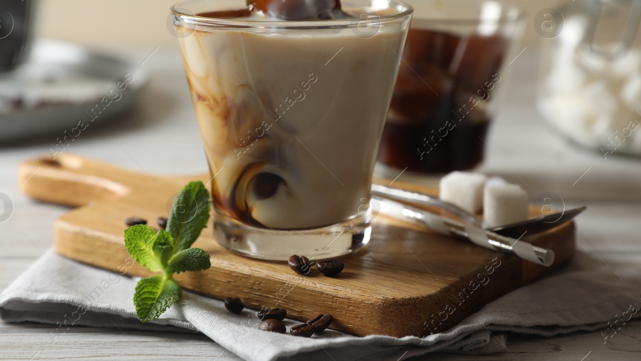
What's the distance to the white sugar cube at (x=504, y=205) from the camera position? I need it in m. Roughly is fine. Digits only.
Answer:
0.40
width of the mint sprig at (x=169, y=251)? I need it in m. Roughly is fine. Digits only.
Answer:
0.03
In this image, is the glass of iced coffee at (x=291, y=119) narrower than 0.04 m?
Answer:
Nope.
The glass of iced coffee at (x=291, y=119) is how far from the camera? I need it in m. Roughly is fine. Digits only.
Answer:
0.36
